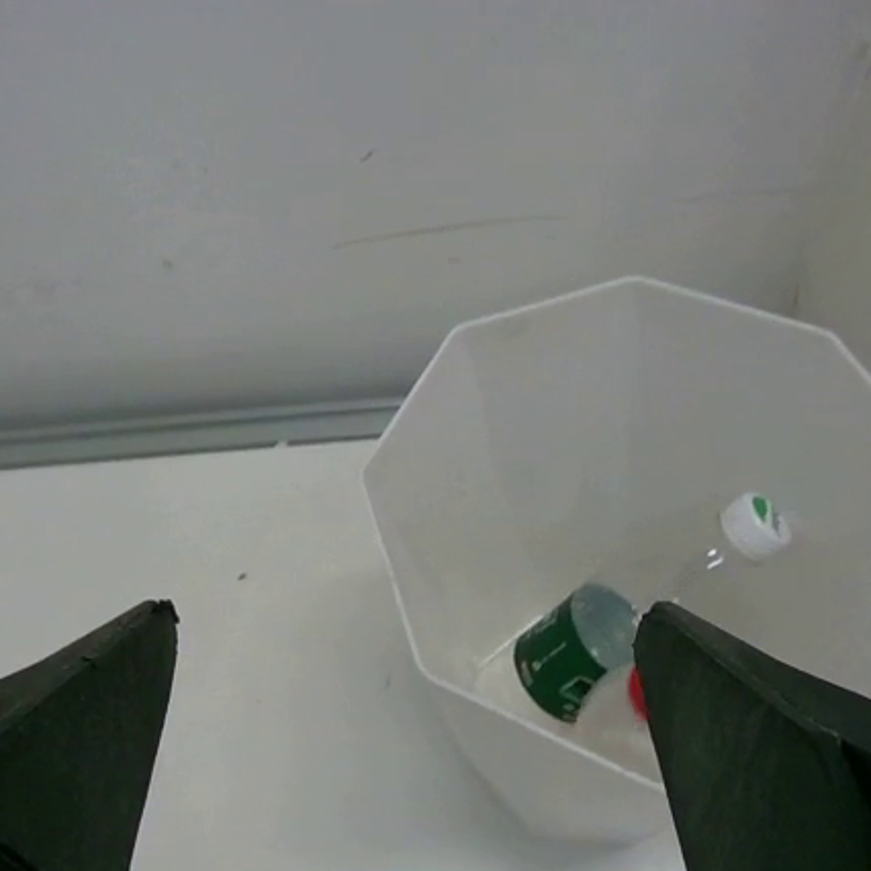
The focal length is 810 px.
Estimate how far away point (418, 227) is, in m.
0.599
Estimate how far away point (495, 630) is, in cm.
54.4
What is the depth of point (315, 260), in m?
0.621
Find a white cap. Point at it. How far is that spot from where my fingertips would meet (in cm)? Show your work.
Where the fingertips would meet: at (404, 617), depth ≈ 14.9 cm
White cap: at (757, 530), depth ≈ 35.3 cm
Forward = object depth - fingertip depth = 35.3 - 14.9 = 20.4 cm
Right of the fingertips ≈ 15.1 cm
Down from the fingertips ≈ -0.8 cm
Straight-line distance = √(forward² + right² + down²) = √(20.4² + 15.1² + (-0.8)²) = 25.4 cm
